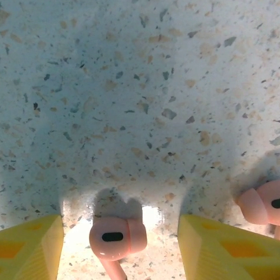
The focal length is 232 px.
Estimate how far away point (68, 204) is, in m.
0.090
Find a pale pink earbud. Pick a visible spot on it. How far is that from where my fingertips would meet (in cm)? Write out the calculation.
Where the fingertips would meet: pixel (120, 226), depth: about 9.3 cm
Pale pink earbud: pixel (117, 237), depth: about 8.1 cm
Forward = object depth - fingertip depth = 8.1 - 9.3 = -1.2 cm
Right of the fingertips: about -0.1 cm
Down from the fingertips: about -0.1 cm
Straight-line distance = sqrt(forward^2 + right^2 + down^2) = sqrt((-1.2)^2 + (-0.1)^2 + (-0.1)^2) = 1.2 cm
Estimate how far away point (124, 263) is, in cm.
10.0
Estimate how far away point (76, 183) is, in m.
0.087
